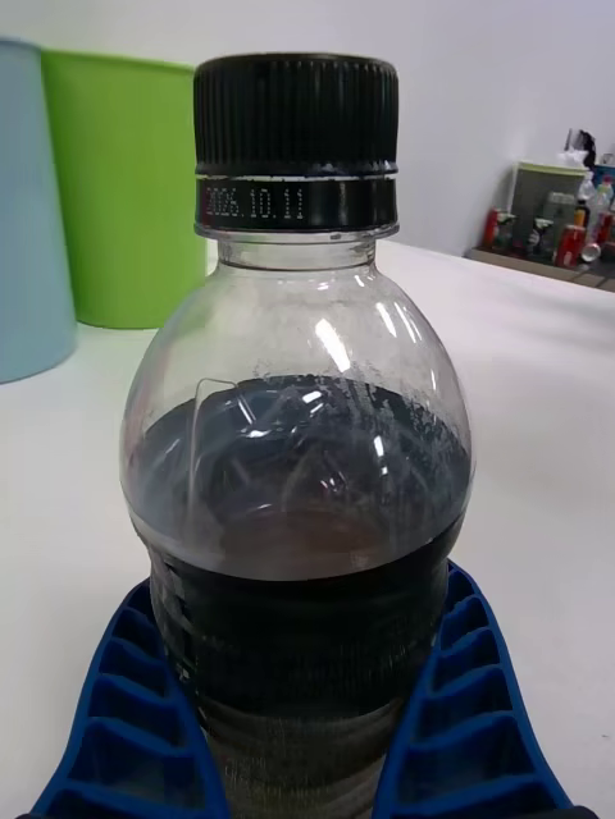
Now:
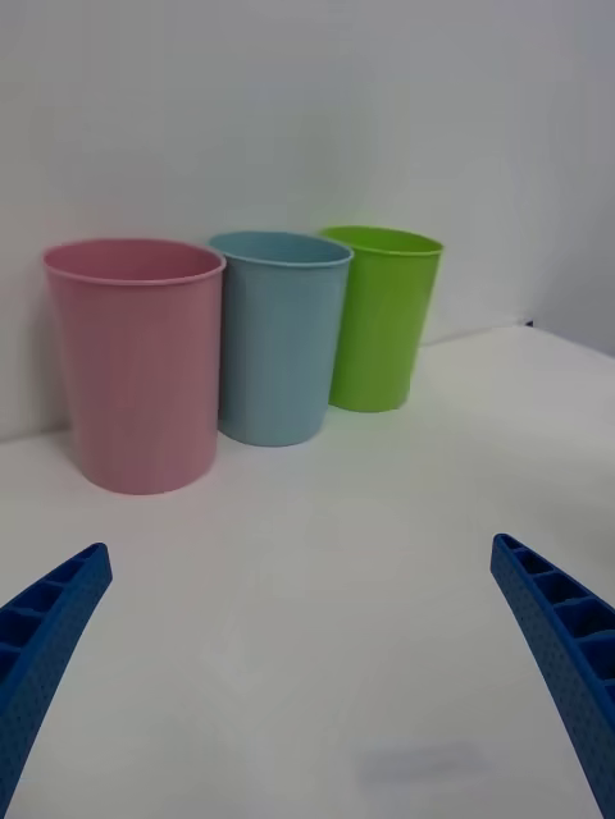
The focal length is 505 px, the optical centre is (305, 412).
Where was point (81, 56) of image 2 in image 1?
out of view
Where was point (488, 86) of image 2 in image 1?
out of view
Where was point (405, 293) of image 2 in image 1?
[156, 132]
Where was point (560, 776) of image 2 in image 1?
out of view
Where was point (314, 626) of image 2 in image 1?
out of view
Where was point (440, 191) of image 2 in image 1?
[208, 26]
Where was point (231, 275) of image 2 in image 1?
out of view
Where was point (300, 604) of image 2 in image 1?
out of view
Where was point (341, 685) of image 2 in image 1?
out of view
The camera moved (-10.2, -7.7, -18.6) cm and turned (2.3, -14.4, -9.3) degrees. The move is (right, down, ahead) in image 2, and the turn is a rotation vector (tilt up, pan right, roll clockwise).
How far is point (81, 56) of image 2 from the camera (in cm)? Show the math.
Same point in image 1: out of view, so can't triangulate
Estimated depth ≈ 45.2 cm
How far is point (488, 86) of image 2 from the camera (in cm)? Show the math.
Same point in image 1: out of view, so can't triangulate
Estimated depth ≈ 72.8 cm
